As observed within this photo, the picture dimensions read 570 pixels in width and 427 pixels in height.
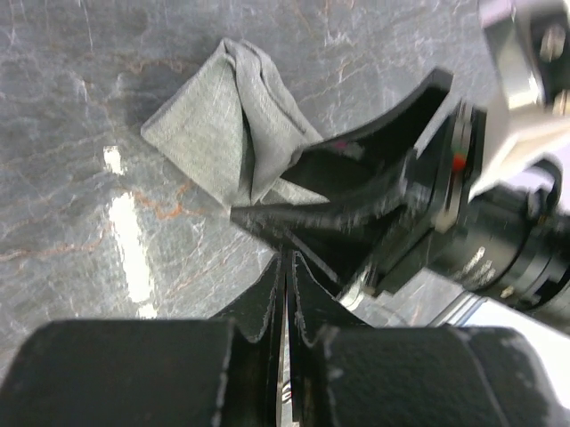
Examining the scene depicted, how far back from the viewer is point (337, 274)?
180 mm

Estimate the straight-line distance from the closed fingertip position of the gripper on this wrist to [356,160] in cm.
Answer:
8.9

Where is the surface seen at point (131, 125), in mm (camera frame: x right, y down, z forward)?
(-85, -48, 187)

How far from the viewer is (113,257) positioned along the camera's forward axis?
0.197 metres

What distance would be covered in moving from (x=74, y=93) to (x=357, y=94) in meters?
0.222

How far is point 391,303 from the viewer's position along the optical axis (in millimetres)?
452

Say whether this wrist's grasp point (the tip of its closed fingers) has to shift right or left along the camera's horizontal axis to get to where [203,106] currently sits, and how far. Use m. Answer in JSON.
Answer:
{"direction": "left", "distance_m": 0.046}

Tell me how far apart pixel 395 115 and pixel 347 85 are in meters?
0.129

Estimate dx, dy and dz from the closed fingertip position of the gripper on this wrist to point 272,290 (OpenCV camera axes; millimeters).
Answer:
(-3, 3, -50)

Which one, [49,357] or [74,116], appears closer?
[49,357]

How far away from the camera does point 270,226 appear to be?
0.628 feet

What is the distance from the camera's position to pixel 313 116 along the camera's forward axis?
277 mm

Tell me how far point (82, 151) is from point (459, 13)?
425 millimetres

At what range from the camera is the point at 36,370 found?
3.1cm

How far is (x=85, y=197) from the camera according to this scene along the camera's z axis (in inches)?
7.05

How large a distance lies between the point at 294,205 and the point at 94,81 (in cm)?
11.6

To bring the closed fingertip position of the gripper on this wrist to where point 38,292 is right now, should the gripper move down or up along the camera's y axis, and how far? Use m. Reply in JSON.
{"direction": "down", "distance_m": 0.021}

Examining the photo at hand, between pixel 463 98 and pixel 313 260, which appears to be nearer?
pixel 313 260

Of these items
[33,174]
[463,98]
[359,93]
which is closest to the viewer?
[33,174]

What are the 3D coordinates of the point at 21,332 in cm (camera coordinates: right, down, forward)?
(-13.5, 5.9, 17.4)

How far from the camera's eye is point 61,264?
0.588 feet

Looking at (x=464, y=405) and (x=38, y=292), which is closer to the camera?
(x=464, y=405)

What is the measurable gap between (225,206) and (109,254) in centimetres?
7.7

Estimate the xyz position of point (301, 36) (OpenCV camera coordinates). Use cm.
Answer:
(0.8, -12.9, 25.0)

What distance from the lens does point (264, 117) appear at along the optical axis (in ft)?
0.694

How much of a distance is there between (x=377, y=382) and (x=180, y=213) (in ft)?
0.666

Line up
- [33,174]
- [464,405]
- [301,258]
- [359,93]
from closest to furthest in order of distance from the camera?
1. [464,405]
2. [301,258]
3. [33,174]
4. [359,93]
